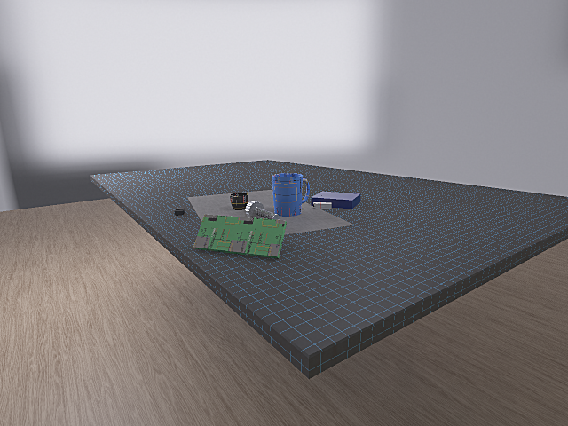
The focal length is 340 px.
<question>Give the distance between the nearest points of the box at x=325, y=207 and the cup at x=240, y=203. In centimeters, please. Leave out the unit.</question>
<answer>19.3</answer>
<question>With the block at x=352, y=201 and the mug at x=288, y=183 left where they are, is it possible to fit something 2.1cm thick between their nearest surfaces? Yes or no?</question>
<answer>yes</answer>
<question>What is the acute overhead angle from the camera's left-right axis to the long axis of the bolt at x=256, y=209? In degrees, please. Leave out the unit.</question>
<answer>56</answer>
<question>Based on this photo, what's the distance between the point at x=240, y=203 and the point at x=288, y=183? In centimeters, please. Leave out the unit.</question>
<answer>17.6</answer>
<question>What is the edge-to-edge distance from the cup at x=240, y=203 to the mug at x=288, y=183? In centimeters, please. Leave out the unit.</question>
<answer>9.0</answer>
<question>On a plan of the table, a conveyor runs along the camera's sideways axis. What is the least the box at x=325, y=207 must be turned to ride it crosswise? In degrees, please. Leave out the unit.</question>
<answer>83</answer>
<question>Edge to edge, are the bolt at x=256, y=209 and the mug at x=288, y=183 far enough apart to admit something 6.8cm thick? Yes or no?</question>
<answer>no</answer>
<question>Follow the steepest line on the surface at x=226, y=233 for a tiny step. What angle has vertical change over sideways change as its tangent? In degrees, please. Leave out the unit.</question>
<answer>49</answer>
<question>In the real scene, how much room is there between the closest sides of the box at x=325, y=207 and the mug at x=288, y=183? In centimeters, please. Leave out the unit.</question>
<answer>2.2</answer>
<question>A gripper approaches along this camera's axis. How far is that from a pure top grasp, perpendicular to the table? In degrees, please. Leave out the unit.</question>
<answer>76</answer>
